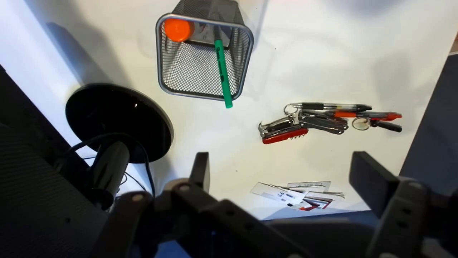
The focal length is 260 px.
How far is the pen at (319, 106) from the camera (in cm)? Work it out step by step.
Actual size ≈ 13.9 cm
Edges: (292, 105), (371, 108)
Apparent size = sqrt((371 - 292)^2 + (108 - 105)^2) = 79 px
Distance from the camera = focal length * actual size / apparent size = 260 * 13.9 / 79 = 45.7 cm
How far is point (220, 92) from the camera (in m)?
0.33
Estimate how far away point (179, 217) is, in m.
0.12
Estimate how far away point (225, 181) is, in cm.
64.8
